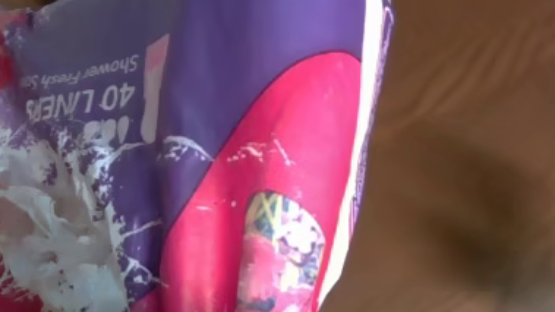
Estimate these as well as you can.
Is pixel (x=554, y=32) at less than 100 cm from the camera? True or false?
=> True
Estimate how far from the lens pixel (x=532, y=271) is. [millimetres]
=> 522 mm.
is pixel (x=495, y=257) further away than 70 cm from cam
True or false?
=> False
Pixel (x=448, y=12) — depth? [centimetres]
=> It's 62.2 cm away.
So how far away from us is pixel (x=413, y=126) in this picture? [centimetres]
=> Roughly 52.5 cm.
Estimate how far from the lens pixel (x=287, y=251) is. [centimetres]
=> Around 6.7 cm.
